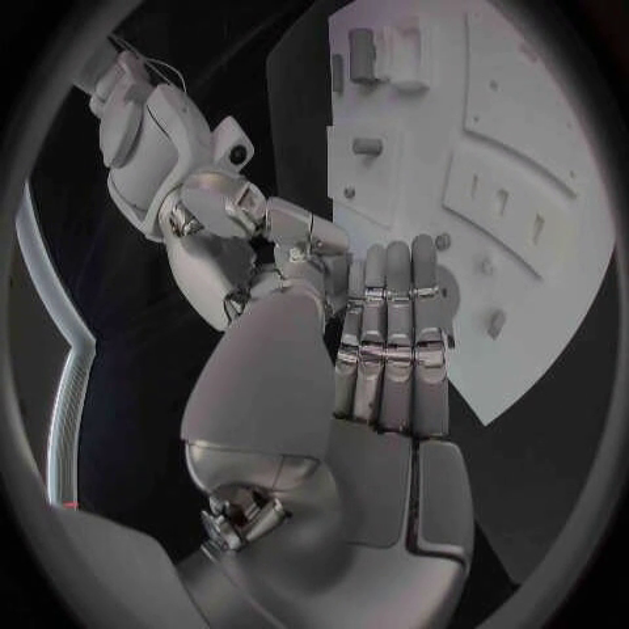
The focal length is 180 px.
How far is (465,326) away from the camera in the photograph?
173 mm

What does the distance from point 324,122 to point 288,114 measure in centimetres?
18.1

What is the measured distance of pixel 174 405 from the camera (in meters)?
0.661

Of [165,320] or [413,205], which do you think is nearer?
[413,205]

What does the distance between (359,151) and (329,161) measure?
0.421ft

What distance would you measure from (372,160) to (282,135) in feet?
1.309

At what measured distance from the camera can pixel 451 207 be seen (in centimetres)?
14.0

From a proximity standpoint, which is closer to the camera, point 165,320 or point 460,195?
point 460,195

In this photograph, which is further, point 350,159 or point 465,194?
point 350,159

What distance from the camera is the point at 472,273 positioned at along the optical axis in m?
0.147

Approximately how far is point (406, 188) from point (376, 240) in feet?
0.286

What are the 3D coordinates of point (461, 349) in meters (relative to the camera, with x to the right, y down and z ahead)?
(0.188, 0.037, 0.186)

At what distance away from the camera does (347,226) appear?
322 mm

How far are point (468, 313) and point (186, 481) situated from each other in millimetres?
930

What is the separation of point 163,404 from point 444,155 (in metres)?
1.154

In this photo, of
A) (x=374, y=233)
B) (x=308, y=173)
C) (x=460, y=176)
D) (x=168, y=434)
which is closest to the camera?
(x=460, y=176)

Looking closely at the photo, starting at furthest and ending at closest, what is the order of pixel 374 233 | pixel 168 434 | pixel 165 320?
1. pixel 165 320
2. pixel 168 434
3. pixel 374 233

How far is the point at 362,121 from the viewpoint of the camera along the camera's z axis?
192 mm

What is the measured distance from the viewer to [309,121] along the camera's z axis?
296 mm

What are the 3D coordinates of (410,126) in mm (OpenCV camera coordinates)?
(105, -168, 142)

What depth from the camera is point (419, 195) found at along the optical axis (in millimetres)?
172

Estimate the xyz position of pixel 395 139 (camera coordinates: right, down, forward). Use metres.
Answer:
(0.090, -0.161, 0.158)

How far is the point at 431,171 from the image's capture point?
146 mm
